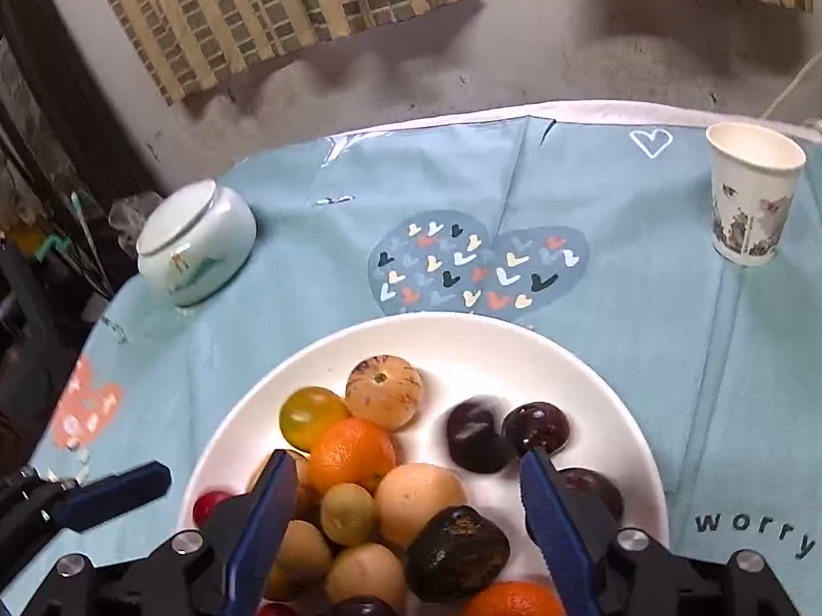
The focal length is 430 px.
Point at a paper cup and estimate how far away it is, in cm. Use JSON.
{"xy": [756, 163], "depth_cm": 16.8}
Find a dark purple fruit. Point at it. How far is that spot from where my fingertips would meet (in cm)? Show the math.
Where the fingertips would meet: at (414, 466), depth ≈ 12.9 cm
Dark purple fruit: at (477, 447), depth ≈ 19.5 cm
Ahead = object depth - fingertip depth = 19.5 - 12.9 = 6.6 cm
Right of the fingertips ≈ 3.0 cm
Down from the fingertips ≈ 1.0 cm
Straight-line distance = √(ahead² + right² + down²) = √(6.6² + 3.0² + 1.0²) = 7.3 cm
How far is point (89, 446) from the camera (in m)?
0.331
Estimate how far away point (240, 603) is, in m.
0.066
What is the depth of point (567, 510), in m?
0.087
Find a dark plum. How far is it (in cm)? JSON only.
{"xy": [539, 425], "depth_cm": 19.0}
